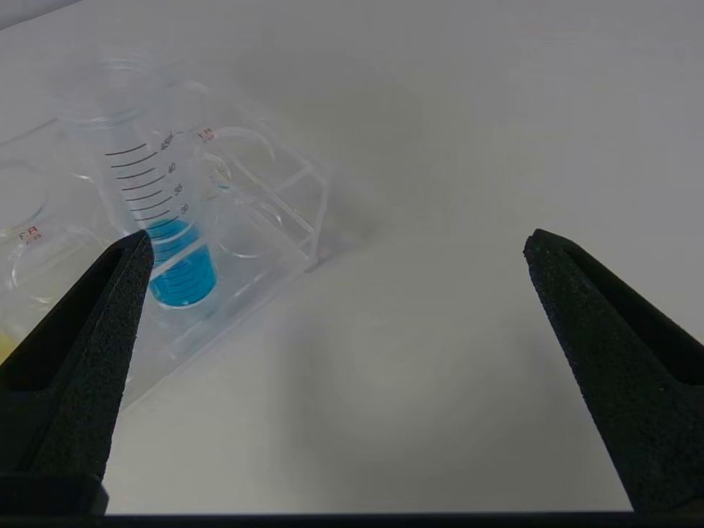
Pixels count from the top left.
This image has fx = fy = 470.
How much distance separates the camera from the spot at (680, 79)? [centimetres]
40.7
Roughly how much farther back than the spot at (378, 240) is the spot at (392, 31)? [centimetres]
10.4
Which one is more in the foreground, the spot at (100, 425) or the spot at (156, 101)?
spot at (100, 425)
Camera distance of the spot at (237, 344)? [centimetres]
22.0
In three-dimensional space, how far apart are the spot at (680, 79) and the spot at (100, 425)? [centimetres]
48.4
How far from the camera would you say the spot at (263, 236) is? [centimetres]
25.3
